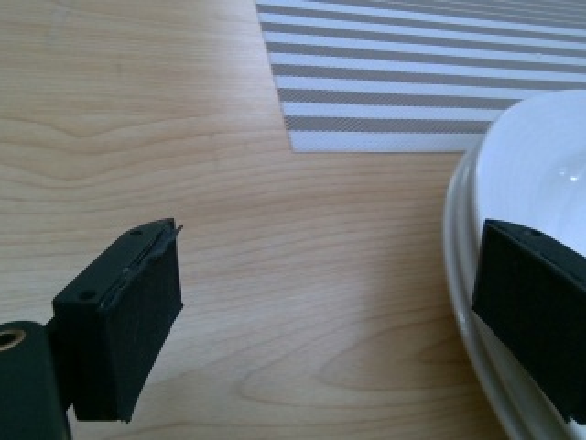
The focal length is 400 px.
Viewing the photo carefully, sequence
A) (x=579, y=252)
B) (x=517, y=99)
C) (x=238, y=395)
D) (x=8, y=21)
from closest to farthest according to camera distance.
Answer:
(x=238, y=395) → (x=579, y=252) → (x=8, y=21) → (x=517, y=99)

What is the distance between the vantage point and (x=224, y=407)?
0.127m

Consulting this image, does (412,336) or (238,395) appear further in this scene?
(412,336)

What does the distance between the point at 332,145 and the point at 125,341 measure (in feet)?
0.513

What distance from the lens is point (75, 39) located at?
21.1 centimetres

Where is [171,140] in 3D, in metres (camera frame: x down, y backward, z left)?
(-0.037, -0.185, 0.057)

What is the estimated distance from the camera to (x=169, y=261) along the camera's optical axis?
0.086 meters

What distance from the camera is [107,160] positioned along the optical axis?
17.2 cm

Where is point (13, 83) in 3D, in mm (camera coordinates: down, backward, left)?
(-64, -185, 131)

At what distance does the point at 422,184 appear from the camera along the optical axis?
20.2cm

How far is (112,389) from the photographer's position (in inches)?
2.57

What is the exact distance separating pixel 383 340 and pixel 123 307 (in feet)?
0.357

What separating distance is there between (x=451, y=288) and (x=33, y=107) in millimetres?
192

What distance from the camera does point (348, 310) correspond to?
0.155 meters

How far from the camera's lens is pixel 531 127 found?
6.38 inches

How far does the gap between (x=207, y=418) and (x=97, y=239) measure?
77 millimetres

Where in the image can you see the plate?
[564, 173]

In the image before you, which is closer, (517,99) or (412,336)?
(412,336)
